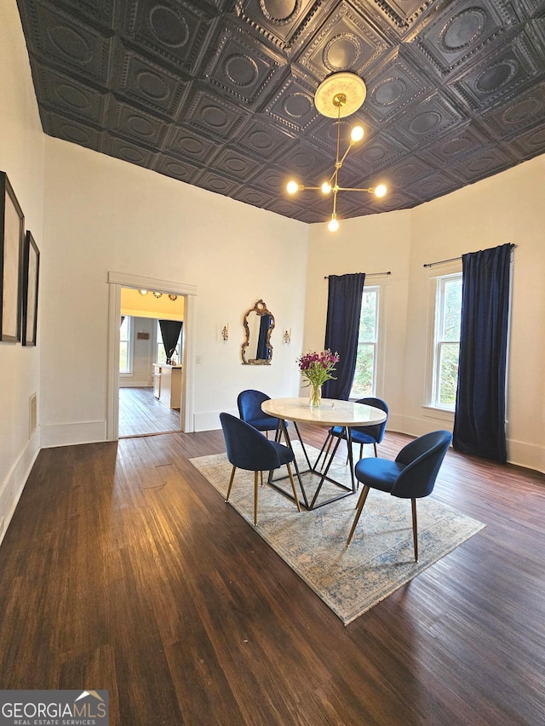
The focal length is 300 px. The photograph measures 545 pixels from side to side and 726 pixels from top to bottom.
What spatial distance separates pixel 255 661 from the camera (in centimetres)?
126

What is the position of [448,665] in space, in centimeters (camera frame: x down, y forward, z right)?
(130, 127, 75)

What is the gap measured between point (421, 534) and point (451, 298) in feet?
12.1

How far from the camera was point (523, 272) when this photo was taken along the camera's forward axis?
12.2 feet

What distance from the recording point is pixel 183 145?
356 cm

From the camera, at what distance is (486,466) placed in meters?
3.61

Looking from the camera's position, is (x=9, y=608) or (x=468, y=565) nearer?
(x=9, y=608)

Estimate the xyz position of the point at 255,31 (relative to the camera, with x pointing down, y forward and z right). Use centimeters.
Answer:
(-249, 222, -13)

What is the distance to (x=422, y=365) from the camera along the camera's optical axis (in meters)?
4.78

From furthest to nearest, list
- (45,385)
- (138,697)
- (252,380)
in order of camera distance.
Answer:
1. (252,380)
2. (45,385)
3. (138,697)

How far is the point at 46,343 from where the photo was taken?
3607mm

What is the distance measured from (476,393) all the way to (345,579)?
3.32 m

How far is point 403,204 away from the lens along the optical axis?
480 centimetres

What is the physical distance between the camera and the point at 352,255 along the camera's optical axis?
5387mm

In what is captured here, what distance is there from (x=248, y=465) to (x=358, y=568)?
96 centimetres

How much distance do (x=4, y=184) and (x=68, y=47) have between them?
1763 mm

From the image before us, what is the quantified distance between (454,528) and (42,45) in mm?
5032

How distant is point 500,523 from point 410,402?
263cm

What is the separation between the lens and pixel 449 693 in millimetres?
1167

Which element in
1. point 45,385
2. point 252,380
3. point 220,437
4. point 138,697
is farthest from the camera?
point 252,380

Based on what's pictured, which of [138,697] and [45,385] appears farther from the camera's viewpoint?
[45,385]

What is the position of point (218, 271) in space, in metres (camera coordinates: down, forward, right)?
(-1.49, 4.80, -0.88)

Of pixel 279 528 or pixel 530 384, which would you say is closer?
pixel 279 528
